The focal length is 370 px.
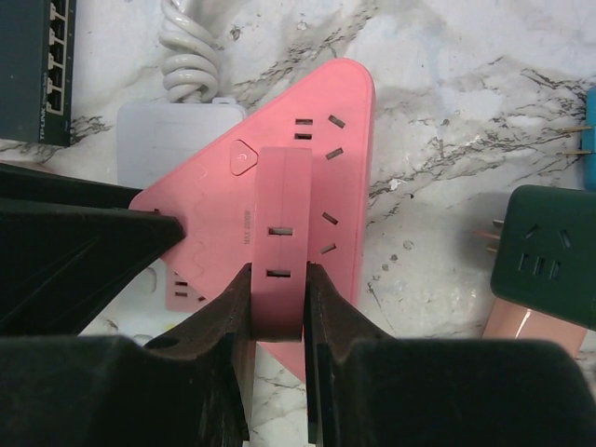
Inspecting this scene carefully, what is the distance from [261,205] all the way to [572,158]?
193 millimetres

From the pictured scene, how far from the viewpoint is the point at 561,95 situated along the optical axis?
0.200 meters

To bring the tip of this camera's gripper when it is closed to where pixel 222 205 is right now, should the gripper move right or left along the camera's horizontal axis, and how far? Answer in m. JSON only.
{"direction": "left", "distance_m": 0.031}

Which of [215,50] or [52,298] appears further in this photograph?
[215,50]

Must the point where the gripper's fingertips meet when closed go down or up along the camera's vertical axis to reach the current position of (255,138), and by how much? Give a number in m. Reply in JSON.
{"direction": "up", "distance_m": 0.059}

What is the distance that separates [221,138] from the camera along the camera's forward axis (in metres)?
0.165

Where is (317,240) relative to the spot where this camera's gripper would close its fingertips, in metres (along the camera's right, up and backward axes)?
(0.013, 0.013, -0.013)

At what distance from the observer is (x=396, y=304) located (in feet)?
0.738

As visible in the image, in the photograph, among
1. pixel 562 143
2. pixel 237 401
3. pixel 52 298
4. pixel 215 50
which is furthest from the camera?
pixel 215 50

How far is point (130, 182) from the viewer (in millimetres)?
209

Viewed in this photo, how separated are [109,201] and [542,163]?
0.237 m

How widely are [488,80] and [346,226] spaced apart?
5.04 inches

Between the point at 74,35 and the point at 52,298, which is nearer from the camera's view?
the point at 52,298

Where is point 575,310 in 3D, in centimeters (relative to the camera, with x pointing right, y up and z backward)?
(11.4, -3.5, -15.0)

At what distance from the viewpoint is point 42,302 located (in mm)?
137

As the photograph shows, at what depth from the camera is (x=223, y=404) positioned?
80mm

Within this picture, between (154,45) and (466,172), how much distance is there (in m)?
0.208

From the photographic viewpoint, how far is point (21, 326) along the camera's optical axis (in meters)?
0.135

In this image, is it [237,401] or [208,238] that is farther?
[208,238]

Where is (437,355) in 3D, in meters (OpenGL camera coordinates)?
(0.012, -0.012, -0.033)

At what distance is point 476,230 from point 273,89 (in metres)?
0.148

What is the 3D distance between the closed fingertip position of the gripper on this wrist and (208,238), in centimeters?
4.7

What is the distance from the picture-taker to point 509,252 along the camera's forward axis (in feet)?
0.558

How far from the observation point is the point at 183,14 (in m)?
0.204

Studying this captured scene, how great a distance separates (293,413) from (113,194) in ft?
0.583

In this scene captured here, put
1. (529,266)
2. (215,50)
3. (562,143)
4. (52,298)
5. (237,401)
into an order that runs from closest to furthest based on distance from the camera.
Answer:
1. (237,401)
2. (52,298)
3. (529,266)
4. (562,143)
5. (215,50)

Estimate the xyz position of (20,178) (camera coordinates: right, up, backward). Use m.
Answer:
(-0.122, 0.021, -0.157)
